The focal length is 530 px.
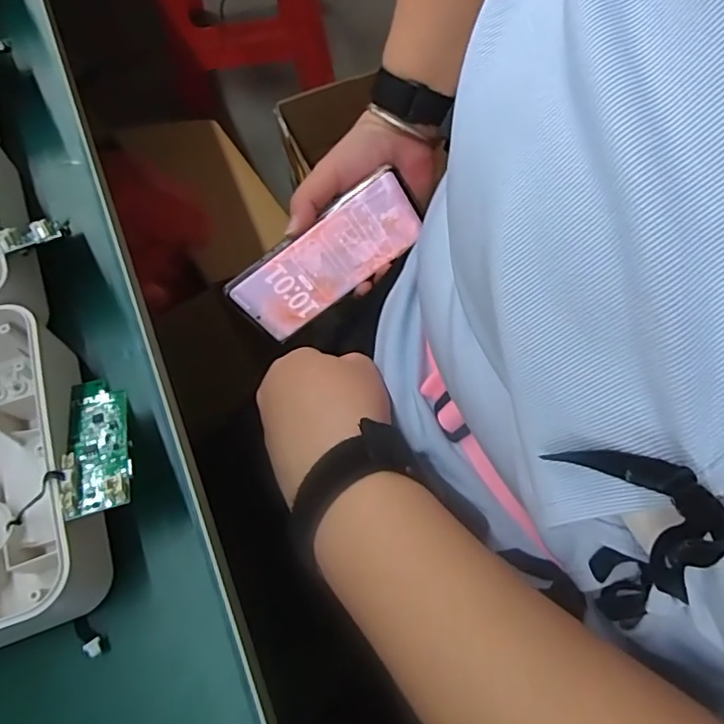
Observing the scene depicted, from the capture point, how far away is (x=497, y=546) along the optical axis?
0.27 m

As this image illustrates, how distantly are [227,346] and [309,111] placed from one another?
15.75 inches

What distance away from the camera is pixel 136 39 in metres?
1.45

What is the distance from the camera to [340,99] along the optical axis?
0.86 m

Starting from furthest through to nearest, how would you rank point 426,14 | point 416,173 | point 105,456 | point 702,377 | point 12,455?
point 416,173
point 426,14
point 12,455
point 105,456
point 702,377

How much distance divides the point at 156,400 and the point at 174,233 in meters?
0.51

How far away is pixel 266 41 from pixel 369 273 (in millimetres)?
966

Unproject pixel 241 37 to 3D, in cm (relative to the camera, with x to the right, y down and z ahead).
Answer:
(-25.7, -69.2, 113.9)

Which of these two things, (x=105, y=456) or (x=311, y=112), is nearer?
(x=105, y=456)

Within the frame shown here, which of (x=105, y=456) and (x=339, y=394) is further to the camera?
(x=339, y=394)

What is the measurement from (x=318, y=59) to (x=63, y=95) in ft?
3.32

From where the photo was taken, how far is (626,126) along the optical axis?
0.16m

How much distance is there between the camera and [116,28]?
55.25 inches

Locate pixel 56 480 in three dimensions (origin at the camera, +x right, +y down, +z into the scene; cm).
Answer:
(-11.1, 4.3, 19.4)

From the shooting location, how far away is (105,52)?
1.44 metres

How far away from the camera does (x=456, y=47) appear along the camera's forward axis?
35.1 cm

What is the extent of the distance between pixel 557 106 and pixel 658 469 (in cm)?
11.7

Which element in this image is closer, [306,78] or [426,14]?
[426,14]

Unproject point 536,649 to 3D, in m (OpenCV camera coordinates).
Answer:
(0.062, 0.101, 0.188)

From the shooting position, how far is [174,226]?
699 mm

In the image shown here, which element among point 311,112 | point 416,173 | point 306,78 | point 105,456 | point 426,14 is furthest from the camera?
point 306,78

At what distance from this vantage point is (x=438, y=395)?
29.8cm

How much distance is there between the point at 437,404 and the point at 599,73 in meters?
0.18
